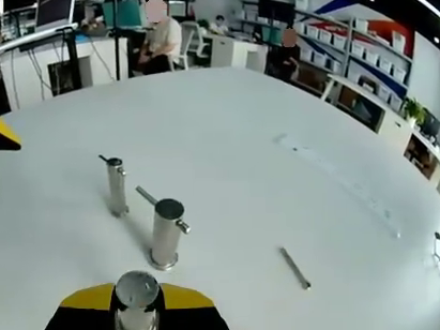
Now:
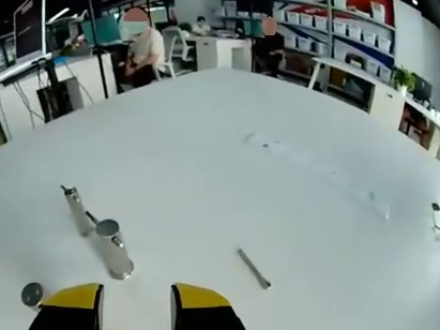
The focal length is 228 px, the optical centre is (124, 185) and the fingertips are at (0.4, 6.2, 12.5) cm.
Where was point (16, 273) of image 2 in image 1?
[28, 254]
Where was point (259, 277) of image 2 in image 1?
[300, 277]
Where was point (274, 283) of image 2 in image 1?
[313, 284]
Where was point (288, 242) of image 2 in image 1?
[323, 245]
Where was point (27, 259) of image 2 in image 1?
[43, 238]
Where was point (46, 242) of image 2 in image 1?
[68, 219]
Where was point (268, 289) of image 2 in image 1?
[307, 290]
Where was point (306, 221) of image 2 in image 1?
[337, 227]
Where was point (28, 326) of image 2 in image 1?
[44, 327]
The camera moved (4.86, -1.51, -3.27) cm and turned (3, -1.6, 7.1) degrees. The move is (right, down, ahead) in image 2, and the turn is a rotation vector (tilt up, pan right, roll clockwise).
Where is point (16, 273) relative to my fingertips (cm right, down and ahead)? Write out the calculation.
Same point in image 1: (28, 254)
Lens distortion: too large to triangulate
Depth ≈ 22.4 cm
Right of the camera ≈ -12.3 cm
Down from the camera ≈ 10.0 cm
From the fingertips = (right, down, depth) − fingertips = (-12.3, 10.0, 22.4) − (0.4, 6.2, 12.5) = (-12.7, 3.8, 9.9) cm
If I closed now, would that point be between the fingertips? no
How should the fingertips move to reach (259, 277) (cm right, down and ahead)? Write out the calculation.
Same point in image 1: (300, 277)
Lens distortion: too large to triangulate
Depth ≈ 17.6 cm
Right of the camera ≈ 12.7 cm
Down from the camera ≈ 8.8 cm
From the fingertips = (right, down, depth) − fingertips = (12.7, 8.8, 17.6) − (0.4, 6.2, 12.5) = (12.3, 2.6, 5.1) cm
If I closed now, would that point be between the fingertips? no
